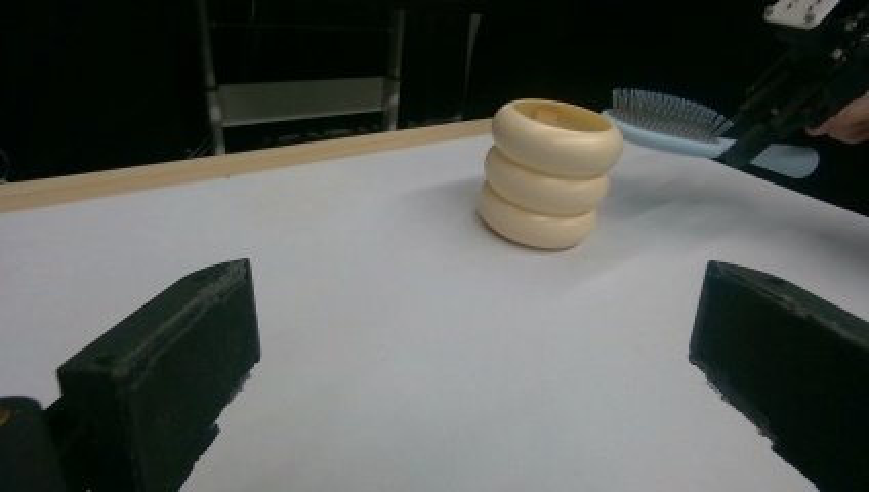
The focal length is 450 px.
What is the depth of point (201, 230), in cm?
32.5
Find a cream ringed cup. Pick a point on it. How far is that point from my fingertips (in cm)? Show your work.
Where the fingertips would meet: at (474, 271), depth ≈ 11.2 cm
Cream ringed cup: at (556, 169), depth ≈ 32.0 cm
Forward = object depth − fingertip depth = 32.0 − 11.2 = 20.8 cm
Right of the fingertips ≈ 7.9 cm
Down from the fingertips ≈ -6.1 cm
Total distance = √(forward² + right² + down²) = √(20.8² + 7.9² + (-6.1)²) = 23.1 cm
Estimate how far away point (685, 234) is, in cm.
42.4
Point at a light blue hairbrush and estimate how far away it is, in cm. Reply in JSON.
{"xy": [665, 115], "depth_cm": 41.0}
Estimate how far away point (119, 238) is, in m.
0.303
